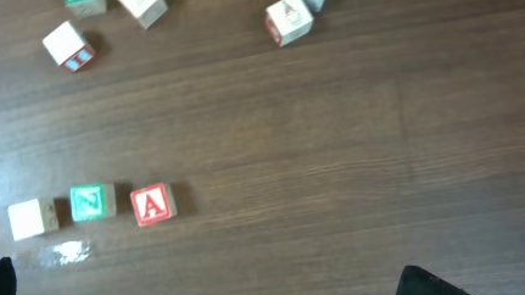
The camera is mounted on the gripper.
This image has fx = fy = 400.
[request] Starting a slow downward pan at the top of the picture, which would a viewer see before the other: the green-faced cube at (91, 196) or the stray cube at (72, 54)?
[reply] the stray cube
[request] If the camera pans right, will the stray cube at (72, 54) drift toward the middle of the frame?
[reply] no
